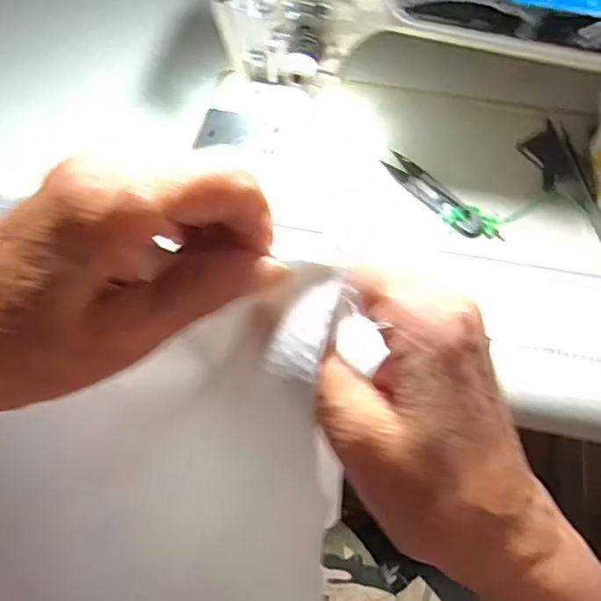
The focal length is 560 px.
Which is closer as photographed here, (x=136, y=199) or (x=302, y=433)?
(x=136, y=199)

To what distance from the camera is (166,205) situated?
0.511 ft

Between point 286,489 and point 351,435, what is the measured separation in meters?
0.04

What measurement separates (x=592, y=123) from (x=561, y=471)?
671 millimetres

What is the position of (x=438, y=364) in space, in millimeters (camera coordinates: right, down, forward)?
(42, 19, 171)

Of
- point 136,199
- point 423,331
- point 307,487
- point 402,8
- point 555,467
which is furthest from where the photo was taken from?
point 555,467

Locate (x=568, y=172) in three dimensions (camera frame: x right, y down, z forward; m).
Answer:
(0.211, -0.100, 0.441)

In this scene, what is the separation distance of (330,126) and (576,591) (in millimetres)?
379

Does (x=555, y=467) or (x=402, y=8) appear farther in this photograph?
(x=555, y=467)

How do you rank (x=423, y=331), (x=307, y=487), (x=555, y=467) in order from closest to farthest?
(x=423, y=331), (x=307, y=487), (x=555, y=467)

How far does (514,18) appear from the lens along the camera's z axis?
0.30m

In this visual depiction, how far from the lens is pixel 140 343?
6.74 inches

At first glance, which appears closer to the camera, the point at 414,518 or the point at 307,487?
the point at 414,518

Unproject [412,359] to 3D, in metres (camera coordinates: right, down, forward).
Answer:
(0.035, 0.018, 0.173)

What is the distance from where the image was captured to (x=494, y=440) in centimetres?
18.1

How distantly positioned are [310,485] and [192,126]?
360 millimetres

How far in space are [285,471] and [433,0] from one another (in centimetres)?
25.6

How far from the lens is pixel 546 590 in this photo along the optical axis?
184 mm

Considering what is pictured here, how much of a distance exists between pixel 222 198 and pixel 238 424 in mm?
86

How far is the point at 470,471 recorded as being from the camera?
17.3 centimetres

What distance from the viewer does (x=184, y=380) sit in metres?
0.22

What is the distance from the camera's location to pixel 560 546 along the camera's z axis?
0.19 meters

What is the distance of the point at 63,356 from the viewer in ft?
0.53
